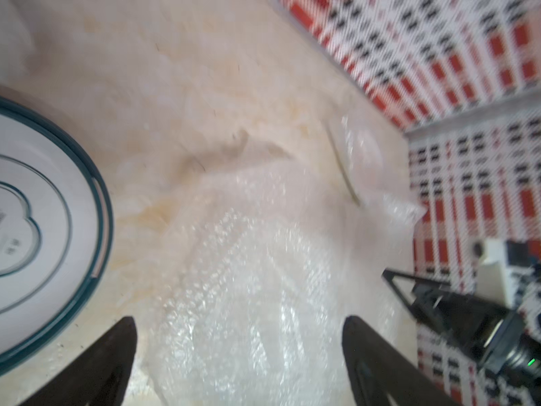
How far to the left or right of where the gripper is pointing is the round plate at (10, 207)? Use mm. The left/right displacement of the round plate at (10, 207) relative to the tool tip is 196mm left.
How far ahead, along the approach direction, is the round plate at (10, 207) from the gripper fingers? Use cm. Looking down the gripper's axis, the fingertips are behind the round plate at (10, 207) by 11.0cm.
